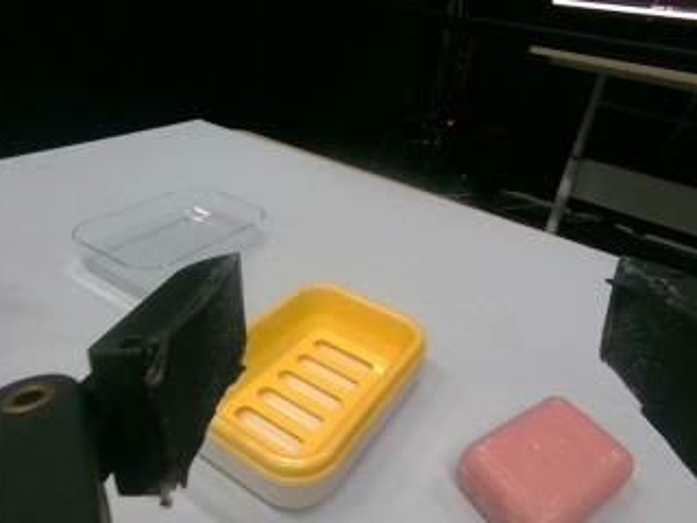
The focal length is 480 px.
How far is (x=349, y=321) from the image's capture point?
0.312 meters

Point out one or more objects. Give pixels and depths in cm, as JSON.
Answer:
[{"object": "yellow soap dish", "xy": [319, 378], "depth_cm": 28.1}, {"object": "pink soap bar", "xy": [545, 460], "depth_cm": 21.9}]

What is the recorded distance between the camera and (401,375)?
257 mm

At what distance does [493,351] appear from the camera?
0.331 meters

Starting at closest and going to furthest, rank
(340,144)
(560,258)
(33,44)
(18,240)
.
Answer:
(18,240), (560,258), (33,44), (340,144)

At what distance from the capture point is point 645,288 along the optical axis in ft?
0.259

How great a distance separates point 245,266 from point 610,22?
5.956 ft

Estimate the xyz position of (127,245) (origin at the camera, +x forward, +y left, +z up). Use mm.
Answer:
(408, 185, 14)

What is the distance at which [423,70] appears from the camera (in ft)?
6.255

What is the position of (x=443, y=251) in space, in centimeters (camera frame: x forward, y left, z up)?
(45.0, -9.1, 0.9)

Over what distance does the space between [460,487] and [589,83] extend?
1782 mm

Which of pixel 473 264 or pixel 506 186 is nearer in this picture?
pixel 473 264

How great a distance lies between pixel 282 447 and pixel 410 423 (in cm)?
7.6

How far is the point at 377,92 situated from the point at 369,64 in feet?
0.395

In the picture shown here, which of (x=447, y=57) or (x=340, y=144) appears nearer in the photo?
(x=447, y=57)

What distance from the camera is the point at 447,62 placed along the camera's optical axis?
1841 millimetres

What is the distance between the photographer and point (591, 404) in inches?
11.59

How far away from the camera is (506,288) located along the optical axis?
0.404m
